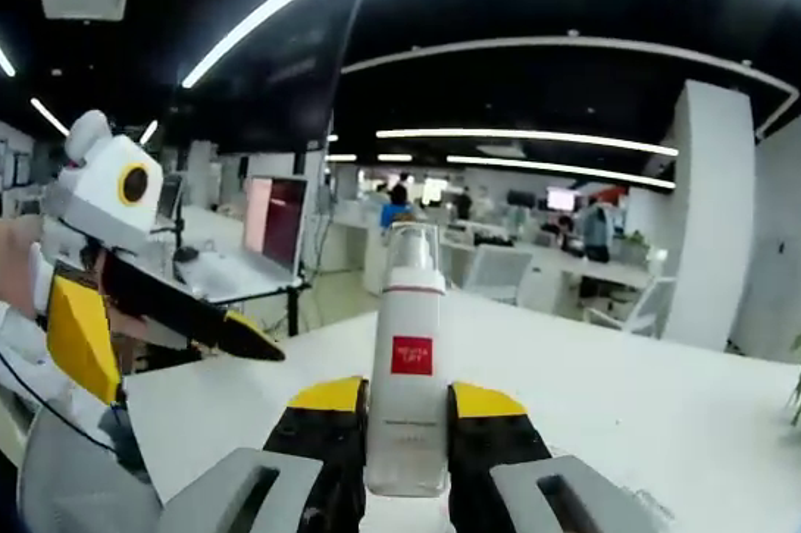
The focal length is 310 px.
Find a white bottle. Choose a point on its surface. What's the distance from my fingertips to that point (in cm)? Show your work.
Where the fingertips would meet: at (436, 365), depth: about 12.8 cm
White bottle: at (407, 430), depth: about 8.9 cm
Forward = object depth - fingertip depth = 8.9 - 12.8 = -3.9 cm
Right of the fingertips: about -1.2 cm
Down from the fingertips: about 0.8 cm
Distance = sqrt(forward^2 + right^2 + down^2) = sqrt((-3.9)^2 + (-1.2)^2 + 0.8^2) = 4.2 cm
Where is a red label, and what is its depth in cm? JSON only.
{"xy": [410, 350], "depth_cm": 10.7}
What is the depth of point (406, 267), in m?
0.13
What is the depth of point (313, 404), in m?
0.08
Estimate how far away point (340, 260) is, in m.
4.04
